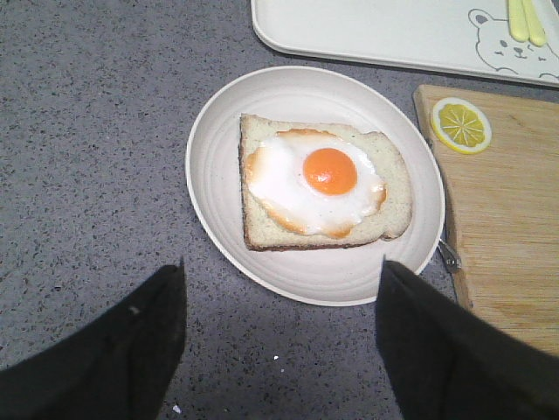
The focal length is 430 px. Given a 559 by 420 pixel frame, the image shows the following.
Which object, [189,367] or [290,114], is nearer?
[189,367]

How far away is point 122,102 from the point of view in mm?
334

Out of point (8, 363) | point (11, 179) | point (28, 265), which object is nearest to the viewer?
point (8, 363)

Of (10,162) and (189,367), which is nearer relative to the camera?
(189,367)

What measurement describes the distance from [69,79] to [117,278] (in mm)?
164

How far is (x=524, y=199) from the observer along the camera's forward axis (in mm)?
375

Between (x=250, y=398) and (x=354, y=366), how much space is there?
7.2 cm

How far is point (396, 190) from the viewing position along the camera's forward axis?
0.34 meters

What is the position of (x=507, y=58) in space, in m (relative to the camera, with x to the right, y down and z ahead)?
(0.252, -0.147, 0.481)

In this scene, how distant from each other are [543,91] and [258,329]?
41.0 centimetres

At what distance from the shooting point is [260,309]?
0.29 metres

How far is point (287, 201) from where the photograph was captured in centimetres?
30.2

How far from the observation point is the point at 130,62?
354mm

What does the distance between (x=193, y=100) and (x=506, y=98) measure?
30.7 centimetres

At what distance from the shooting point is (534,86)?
47.2cm

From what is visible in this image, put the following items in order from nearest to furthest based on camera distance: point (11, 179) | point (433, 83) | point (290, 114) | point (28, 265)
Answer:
point (28, 265) → point (11, 179) → point (290, 114) → point (433, 83)

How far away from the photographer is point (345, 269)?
313 millimetres

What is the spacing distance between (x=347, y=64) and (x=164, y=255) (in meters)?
0.25

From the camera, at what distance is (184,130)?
1.106ft

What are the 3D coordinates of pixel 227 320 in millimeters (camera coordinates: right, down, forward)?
(-34, 84, 279)

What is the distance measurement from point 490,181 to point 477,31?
0.21 metres

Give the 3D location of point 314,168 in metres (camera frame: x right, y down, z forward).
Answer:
(0.026, -0.016, 0.318)

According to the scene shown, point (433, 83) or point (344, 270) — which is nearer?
point (344, 270)
